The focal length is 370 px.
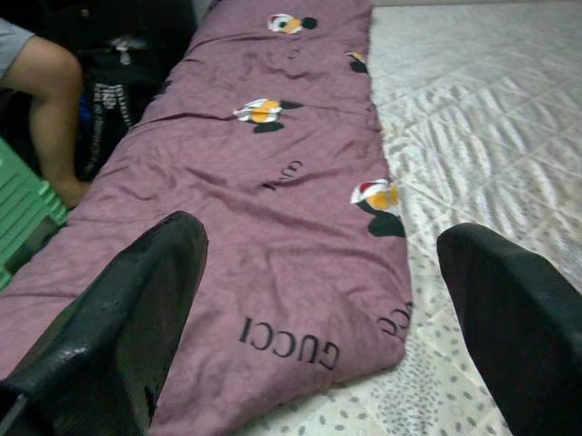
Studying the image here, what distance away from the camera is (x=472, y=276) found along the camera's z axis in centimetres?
8.7

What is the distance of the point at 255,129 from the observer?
0.70 metres

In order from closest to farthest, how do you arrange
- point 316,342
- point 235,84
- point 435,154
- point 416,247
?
point 316,342 < point 416,247 < point 435,154 < point 235,84

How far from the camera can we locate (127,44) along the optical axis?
110.0 centimetres

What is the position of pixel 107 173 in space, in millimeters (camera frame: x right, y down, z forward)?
(-317, -73, 634)

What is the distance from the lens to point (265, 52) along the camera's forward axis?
915 mm

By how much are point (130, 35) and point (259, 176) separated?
80.9cm

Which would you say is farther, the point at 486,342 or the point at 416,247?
the point at 416,247

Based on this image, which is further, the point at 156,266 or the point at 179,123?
the point at 179,123

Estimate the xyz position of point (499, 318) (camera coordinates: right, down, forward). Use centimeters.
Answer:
(4.2, 2.1, 7.5)

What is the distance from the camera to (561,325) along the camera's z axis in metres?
0.06

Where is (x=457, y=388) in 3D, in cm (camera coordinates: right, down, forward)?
(16.1, 16.8, 35.9)

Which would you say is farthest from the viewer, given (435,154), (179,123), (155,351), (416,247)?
(179,123)

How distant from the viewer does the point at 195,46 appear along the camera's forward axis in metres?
1.00

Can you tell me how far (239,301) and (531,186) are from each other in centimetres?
47.7

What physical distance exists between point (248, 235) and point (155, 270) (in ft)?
1.41

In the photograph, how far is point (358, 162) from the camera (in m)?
0.59

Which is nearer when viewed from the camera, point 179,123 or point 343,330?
point 343,330

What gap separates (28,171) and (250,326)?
956 millimetres

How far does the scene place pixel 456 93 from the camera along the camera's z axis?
0.78 metres

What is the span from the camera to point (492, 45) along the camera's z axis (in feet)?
3.11

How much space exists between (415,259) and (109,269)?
17.87 inches

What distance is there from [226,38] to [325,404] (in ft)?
3.09
